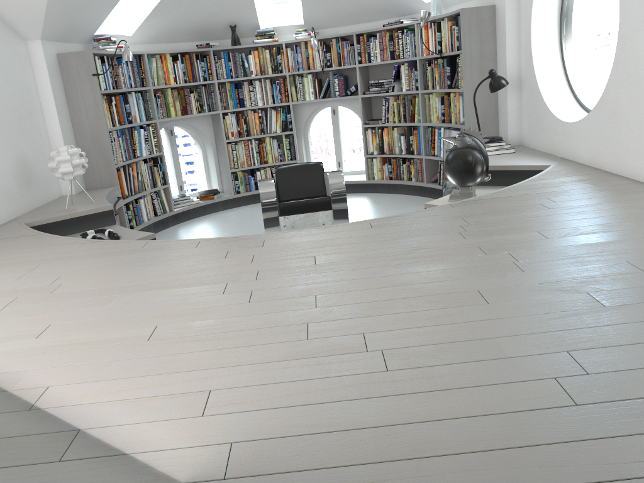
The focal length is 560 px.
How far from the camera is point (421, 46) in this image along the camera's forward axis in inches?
251

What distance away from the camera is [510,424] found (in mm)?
1337

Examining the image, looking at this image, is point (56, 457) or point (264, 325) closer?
point (56, 457)

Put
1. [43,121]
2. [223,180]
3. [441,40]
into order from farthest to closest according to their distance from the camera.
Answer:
[223,180] → [441,40] → [43,121]

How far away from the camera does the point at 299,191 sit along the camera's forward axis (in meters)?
5.71

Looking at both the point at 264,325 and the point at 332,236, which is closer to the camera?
the point at 264,325

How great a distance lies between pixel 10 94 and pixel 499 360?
475 centimetres

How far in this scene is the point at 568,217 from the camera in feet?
9.69

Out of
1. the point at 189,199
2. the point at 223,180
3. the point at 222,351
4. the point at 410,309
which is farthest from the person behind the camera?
the point at 223,180

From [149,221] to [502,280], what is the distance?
5.02 metres

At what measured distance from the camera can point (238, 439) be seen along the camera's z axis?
4.59 feet

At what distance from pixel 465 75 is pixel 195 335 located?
4483mm

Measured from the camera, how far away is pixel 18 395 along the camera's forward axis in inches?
68.4

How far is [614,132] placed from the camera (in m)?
3.80

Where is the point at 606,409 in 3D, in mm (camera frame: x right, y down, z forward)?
(691, 449, 1354)

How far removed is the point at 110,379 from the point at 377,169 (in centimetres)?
587

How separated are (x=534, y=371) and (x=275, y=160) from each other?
627cm

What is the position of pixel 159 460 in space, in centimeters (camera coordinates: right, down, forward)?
(-39, 57, 135)

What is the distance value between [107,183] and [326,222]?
2347 millimetres

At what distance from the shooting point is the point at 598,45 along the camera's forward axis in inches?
1031

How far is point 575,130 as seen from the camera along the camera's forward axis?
14.3ft

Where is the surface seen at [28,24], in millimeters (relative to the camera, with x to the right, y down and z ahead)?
(-2589, -1764, 4919)

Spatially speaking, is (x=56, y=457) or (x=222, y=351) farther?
(x=222, y=351)
